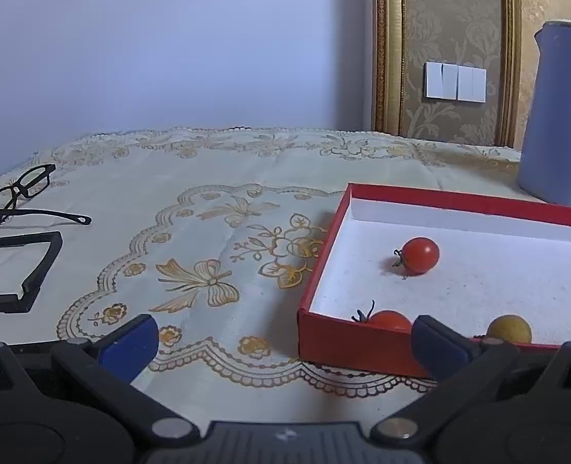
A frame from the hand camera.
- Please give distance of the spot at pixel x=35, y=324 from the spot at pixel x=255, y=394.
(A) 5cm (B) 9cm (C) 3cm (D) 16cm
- (D)
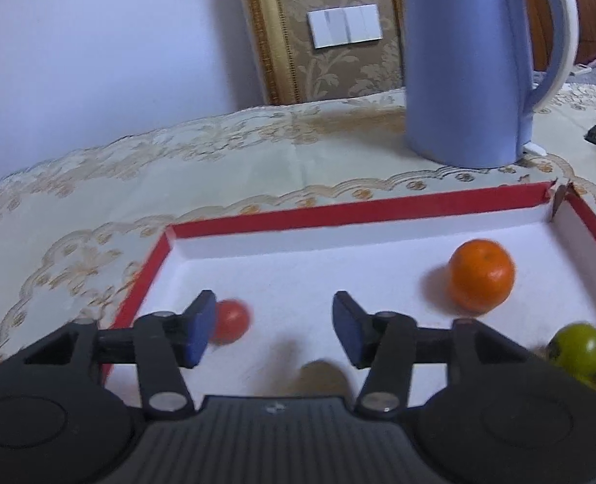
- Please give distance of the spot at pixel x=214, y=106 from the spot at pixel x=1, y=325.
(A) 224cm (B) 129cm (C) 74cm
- (C)
